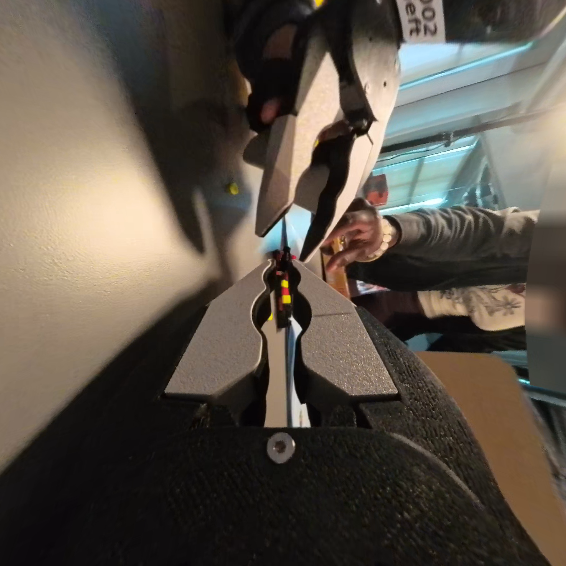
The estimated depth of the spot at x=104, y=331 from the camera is 8 centimetres.
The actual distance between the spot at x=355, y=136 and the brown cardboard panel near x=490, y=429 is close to 59 centimetres.
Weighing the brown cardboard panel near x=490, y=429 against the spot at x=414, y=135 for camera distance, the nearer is the brown cardboard panel near x=490, y=429.
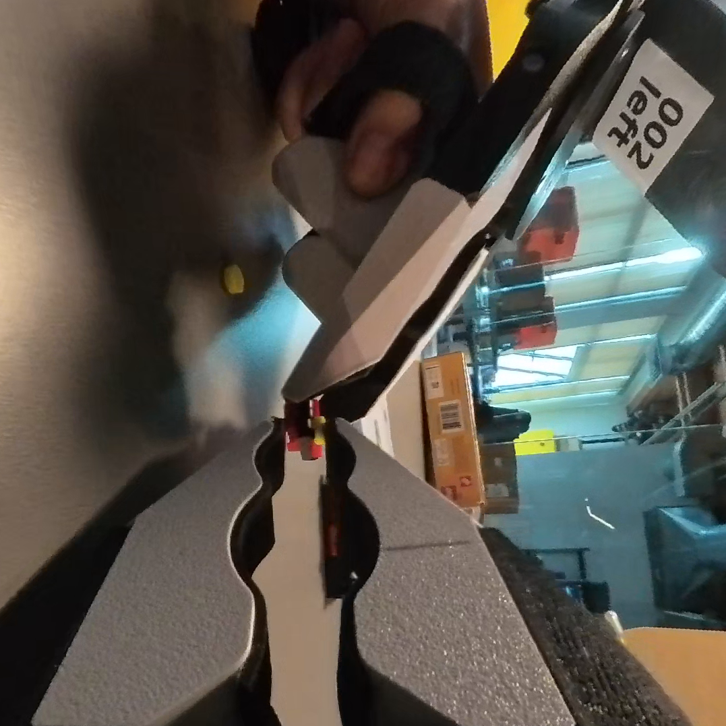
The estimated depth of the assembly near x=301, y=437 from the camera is 14 centimetres.
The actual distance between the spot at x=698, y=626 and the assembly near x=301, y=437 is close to 616 centimetres.
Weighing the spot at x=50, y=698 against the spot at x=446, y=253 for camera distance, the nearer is the spot at x=50, y=698.
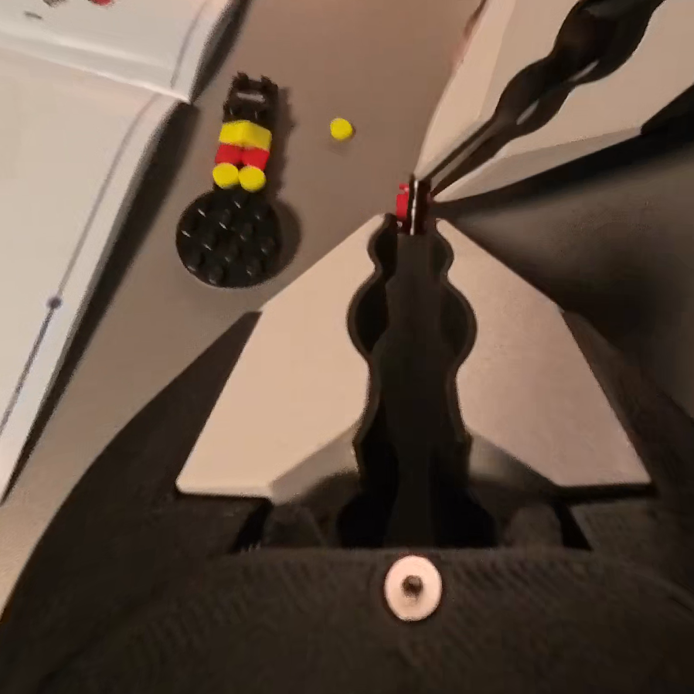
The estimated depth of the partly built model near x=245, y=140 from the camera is 15 centimetres.
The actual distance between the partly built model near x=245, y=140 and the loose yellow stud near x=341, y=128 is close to 4 centimetres.
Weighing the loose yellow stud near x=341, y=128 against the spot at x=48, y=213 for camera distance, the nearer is the spot at x=48, y=213.
